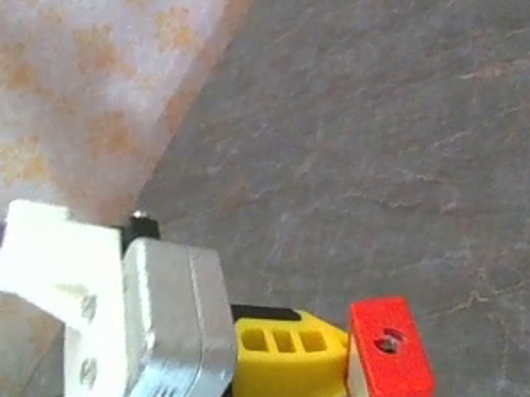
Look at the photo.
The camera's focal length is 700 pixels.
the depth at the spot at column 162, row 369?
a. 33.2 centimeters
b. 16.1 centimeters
b.
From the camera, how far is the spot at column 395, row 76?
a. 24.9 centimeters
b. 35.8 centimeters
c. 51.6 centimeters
c.
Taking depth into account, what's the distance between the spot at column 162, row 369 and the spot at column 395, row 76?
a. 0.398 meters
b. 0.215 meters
a.
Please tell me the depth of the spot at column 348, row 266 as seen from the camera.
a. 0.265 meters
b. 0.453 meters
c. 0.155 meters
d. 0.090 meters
b.
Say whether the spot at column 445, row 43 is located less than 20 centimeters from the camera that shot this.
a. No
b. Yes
a.
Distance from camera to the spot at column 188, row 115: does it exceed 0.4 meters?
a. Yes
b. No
a.
